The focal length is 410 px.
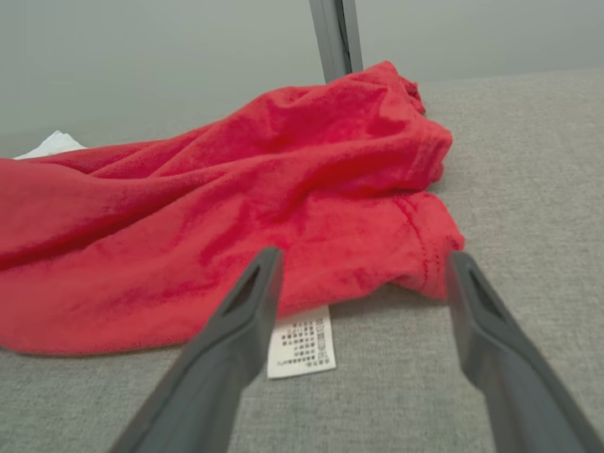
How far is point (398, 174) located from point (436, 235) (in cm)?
4.4

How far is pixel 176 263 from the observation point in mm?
195

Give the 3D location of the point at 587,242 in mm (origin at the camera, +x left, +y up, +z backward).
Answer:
(-125, -7, -163)

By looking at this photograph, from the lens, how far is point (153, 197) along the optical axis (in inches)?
8.66

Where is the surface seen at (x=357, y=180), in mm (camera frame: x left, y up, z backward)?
(-28, 23, -204)

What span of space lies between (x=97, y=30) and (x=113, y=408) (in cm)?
69.7

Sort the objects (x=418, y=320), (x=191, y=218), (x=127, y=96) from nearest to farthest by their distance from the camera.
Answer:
(x=418, y=320) < (x=191, y=218) < (x=127, y=96)

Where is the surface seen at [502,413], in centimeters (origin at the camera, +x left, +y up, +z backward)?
(-3.5, -3.3, -6.6)

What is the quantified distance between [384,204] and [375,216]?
1.0 centimetres

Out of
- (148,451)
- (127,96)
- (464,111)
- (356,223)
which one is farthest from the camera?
(127,96)

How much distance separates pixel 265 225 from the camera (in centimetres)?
20.7

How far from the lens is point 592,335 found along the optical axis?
0.132m

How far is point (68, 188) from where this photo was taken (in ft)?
0.743

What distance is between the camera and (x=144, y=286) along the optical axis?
0.628 ft

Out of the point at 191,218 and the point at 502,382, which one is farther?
the point at 191,218

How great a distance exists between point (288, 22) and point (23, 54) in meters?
0.461

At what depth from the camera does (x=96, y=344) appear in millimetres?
180

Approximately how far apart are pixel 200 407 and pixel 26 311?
0.166 meters

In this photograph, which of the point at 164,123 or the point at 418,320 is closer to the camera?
the point at 418,320

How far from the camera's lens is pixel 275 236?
0.200m

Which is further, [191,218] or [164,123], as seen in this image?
[164,123]

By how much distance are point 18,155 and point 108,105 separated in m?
0.426

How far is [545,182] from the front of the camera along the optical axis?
7.87 inches
